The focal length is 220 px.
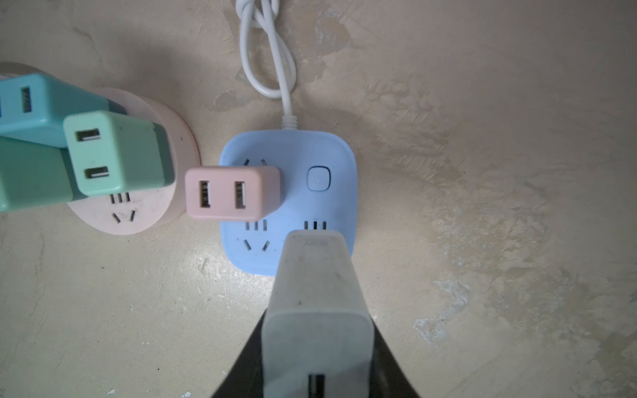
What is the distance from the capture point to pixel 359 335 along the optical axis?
0.204 feet

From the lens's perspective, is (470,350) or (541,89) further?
(470,350)

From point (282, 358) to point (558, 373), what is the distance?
0.866 ft

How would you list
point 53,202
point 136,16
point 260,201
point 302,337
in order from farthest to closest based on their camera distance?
1. point 136,16
2. point 53,202
3. point 260,201
4. point 302,337

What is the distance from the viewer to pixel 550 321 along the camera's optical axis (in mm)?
182

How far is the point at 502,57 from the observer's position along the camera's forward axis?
0.161 metres

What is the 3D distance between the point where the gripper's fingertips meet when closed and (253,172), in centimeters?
6.9

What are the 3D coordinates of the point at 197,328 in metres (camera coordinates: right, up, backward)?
(-0.109, -0.115, -0.208)

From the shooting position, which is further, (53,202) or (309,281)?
(53,202)

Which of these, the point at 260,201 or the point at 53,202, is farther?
the point at 53,202

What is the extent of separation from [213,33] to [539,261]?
305mm

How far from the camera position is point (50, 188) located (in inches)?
5.58

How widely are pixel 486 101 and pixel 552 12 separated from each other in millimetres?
67

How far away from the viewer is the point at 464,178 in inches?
6.80

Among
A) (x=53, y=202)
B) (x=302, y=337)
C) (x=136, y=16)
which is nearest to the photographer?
(x=302, y=337)

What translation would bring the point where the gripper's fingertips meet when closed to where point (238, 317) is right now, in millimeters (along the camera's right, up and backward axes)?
(-68, -52, -109)

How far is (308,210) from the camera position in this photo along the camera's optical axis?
154mm

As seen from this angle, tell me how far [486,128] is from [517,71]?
1.61 inches

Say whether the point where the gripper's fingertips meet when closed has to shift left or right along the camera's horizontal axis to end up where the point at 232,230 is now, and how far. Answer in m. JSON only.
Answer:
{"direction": "left", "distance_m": 0.058}

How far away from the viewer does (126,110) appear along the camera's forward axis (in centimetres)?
15.7

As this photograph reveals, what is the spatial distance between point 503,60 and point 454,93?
0.039 metres

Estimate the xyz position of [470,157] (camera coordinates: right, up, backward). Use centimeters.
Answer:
(11.8, 2.8, -17.1)

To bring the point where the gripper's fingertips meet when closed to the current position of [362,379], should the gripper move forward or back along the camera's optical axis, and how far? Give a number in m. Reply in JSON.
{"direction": "back", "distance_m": 0.030}

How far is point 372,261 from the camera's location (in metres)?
0.186

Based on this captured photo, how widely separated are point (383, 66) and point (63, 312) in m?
0.360

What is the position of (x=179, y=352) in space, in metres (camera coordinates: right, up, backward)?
(-0.129, -0.139, -0.213)

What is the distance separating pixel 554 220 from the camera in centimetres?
17.2
